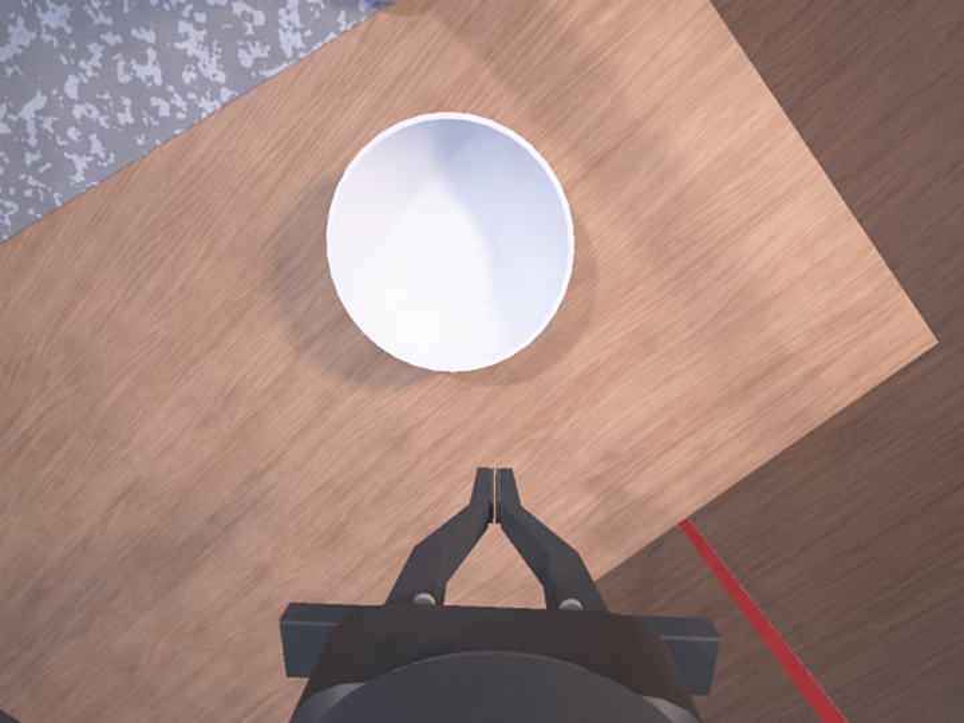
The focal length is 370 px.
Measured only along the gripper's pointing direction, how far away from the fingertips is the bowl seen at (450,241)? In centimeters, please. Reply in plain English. In the pointing direction, the distance still to close between the jaws and the bowl seen at (450,241) is 12.5 cm.
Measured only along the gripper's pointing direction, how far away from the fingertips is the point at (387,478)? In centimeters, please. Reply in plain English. In the pointing direction, the distance still to close between the jaws and the point at (387,478) is 13.4 cm.
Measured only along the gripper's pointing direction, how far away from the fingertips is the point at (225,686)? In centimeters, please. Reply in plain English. In the pointing direction, the distance still to close between the jaws and the point at (225,686) is 13.9 cm.
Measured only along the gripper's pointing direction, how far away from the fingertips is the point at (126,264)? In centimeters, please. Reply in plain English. In the pointing direction, the distance still to close between the jaws and the point at (126,264) is 12.9 cm.
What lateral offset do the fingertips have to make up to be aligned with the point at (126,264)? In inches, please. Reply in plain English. The lateral offset of the point at (126,264) from the gripper fingertips is 11.0 in to the left.
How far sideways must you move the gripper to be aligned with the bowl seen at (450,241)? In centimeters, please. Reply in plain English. Centering the tool tip on the bowl seen at (450,241) calls for a sideways translation of 3.2 cm to the left.
